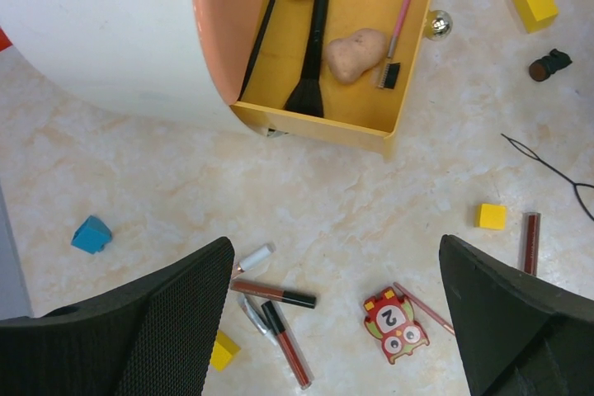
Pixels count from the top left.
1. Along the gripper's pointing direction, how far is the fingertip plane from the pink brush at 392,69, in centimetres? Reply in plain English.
The forward offset of the pink brush at 392,69 from the gripper's fingertips along the gripper's axis is 21.1 cm.
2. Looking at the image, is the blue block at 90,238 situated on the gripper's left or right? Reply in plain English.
In this image, the blue block at 90,238 sits on the gripper's left.
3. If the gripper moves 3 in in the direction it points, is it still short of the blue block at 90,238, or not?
Yes
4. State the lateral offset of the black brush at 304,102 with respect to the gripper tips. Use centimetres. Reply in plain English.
The left/right displacement of the black brush at 304,102 relative to the tool tip is 2.8 cm left.
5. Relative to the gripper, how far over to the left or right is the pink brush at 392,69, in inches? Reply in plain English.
The arm's lateral step to align the jaws with the pink brush at 392,69 is 2.0 in right.
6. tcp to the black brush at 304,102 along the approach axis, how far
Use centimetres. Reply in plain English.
The forward distance from the fingertips along the tool axis to the black brush at 304,102 is 18.8 cm.
